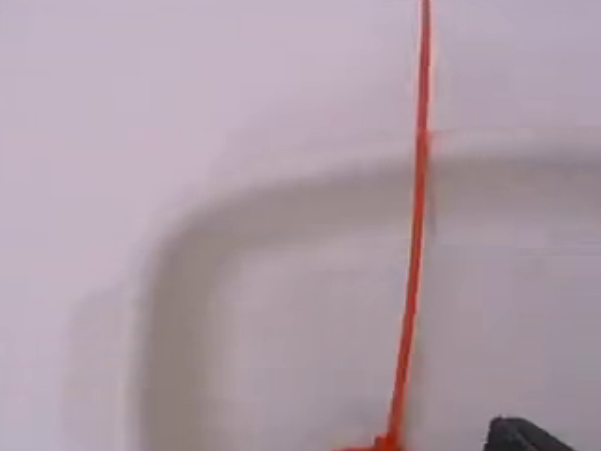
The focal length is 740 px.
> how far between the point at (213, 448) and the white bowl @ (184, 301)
approx 5.4 centimetres
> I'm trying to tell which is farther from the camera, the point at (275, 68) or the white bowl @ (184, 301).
The point at (275, 68), by depth.
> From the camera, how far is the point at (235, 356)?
28.1 centimetres from the camera.
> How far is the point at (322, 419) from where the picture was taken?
Maybe 26.7 centimetres.
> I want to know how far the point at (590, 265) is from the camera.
It's about 26.1 centimetres away.
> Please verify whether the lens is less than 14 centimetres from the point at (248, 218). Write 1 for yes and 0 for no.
0
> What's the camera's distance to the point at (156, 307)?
About 25.7 centimetres.
